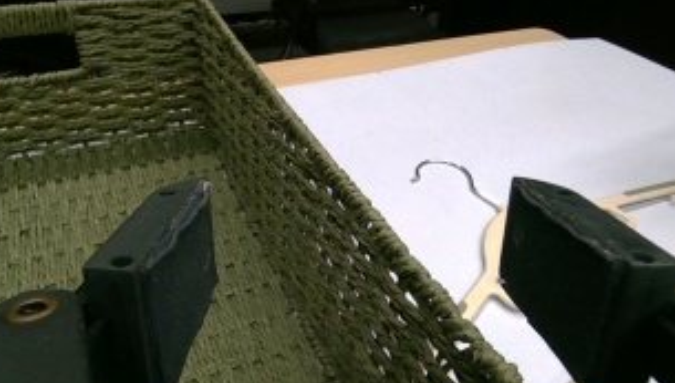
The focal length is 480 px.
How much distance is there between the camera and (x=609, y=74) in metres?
0.632

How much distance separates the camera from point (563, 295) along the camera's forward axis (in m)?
0.084

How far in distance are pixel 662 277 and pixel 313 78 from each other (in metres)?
0.503

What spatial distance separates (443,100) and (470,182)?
14.1 centimetres

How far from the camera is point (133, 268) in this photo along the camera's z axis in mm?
71

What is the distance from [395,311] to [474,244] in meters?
0.190

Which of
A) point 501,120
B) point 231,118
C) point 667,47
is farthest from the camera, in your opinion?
point 667,47

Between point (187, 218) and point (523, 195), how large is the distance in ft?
0.217

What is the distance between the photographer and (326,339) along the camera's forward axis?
24.9cm

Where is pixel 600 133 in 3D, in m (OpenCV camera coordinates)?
(0.272, -0.059, 0.502)

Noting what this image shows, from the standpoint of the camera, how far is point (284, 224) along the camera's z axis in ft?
0.895

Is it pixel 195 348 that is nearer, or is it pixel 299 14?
pixel 195 348

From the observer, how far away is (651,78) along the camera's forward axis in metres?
0.634

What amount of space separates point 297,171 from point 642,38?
1221 mm

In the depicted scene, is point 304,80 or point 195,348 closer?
point 195,348

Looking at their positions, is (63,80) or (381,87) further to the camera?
(381,87)

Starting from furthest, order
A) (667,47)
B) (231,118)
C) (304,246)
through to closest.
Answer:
(667,47) > (231,118) > (304,246)

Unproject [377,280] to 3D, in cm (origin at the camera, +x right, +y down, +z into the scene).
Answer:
(1.5, 3.4, 18.6)

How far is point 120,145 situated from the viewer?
1.283 feet

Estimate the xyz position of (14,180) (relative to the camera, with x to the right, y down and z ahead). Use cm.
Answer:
(-23.6, -0.8, 34.6)

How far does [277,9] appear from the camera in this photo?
50.53 inches

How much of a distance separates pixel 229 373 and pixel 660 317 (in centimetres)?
21.7

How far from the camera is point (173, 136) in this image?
405mm
